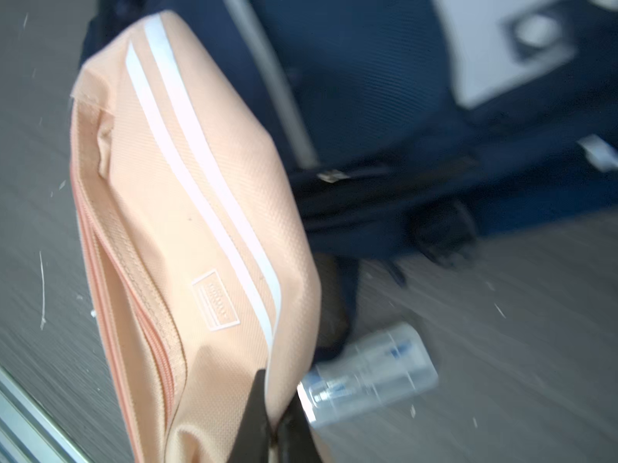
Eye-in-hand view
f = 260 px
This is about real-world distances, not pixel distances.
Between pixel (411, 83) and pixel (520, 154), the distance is 2.7 inches.
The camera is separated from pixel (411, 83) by 5.9 inches.
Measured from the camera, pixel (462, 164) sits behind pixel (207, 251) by 2.0 inches.
